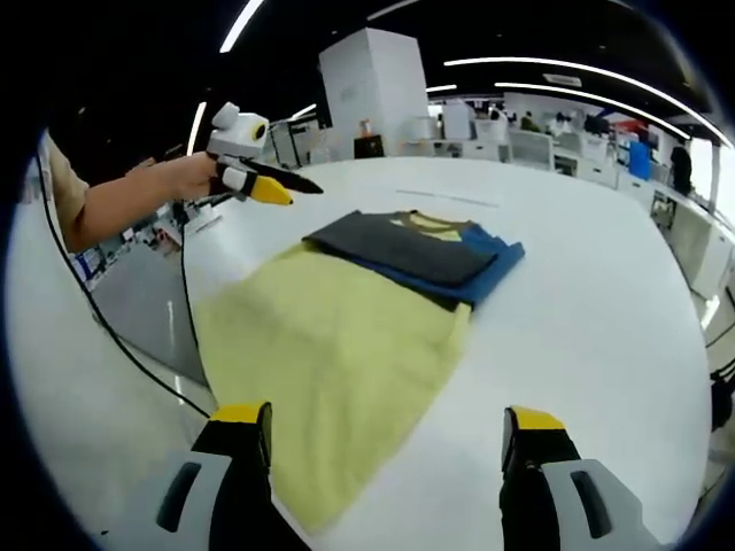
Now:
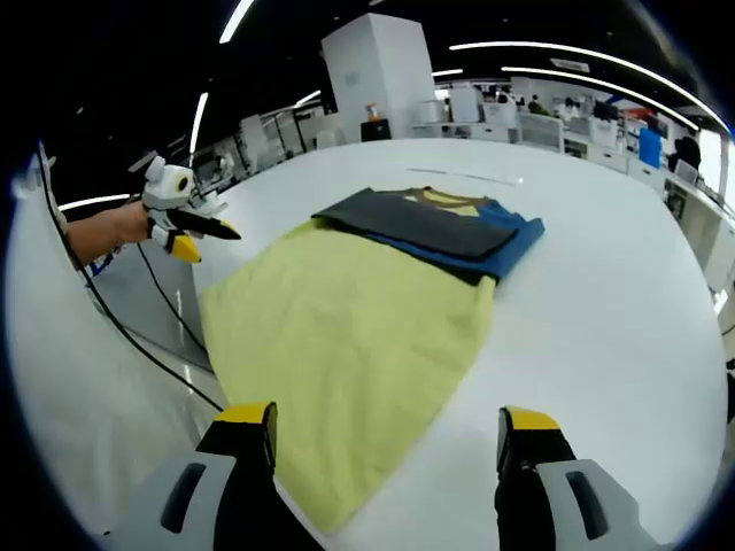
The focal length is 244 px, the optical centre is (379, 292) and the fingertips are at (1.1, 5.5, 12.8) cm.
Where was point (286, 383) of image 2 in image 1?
[275, 397]
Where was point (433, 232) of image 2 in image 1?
[415, 258]
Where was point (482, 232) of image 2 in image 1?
[462, 258]
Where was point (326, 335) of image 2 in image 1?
[313, 355]
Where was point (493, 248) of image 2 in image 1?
[471, 275]
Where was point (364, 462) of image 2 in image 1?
[346, 471]
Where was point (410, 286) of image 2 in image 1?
[391, 311]
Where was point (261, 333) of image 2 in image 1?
[252, 351]
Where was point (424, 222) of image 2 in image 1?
[407, 247]
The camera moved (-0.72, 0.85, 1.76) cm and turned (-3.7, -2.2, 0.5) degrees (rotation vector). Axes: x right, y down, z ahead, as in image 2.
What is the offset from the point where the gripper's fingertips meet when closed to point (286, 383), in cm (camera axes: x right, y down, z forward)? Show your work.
Same point in image 1: (275, 397)
Lens distortion: too large to triangulate
Estimated depth ≈ 17.6 cm
Right of the camera ≈ -7.4 cm
Down from the camera ≈ 7.4 cm
Offset = (right, down, depth) - fingertips = (-7.4, 7.4, 17.6) - (1.1, 5.5, 12.8) = (-8.5, 1.9, 4.8) cm
Between the fingers? no
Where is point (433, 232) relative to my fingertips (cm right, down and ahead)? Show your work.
Same point in image 1: (415, 258)
Lens distortion: small
With the camera's turn undone = (415, 258) rotated by (3.7, 2.2, -0.5) degrees = (425, 241)
Disparity in y = 241 - 232 = 9 px, too small to triangulate
Estimated depth ≈ 28.6 cm
Right of the camera ≈ 6.7 cm
Down from the camera ≈ -7.3 cm
Offset = (right, down, depth) - fingertips = (6.7, -7.3, 28.6) - (1.1, 5.5, 12.8) = (5.6, -12.8, 15.8) cm
Between the fingers? no
